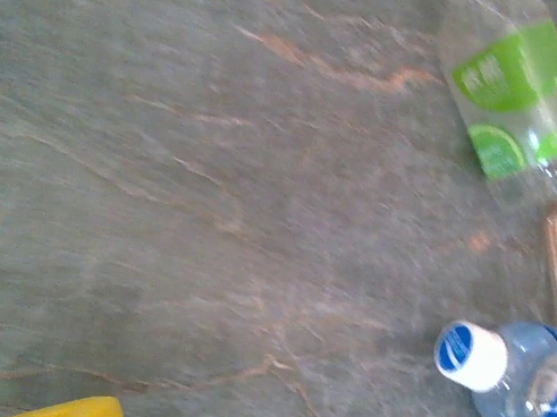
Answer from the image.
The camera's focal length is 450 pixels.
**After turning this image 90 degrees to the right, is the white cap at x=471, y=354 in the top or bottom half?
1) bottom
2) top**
1) bottom

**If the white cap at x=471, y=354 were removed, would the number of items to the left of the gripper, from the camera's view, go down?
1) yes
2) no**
2) no

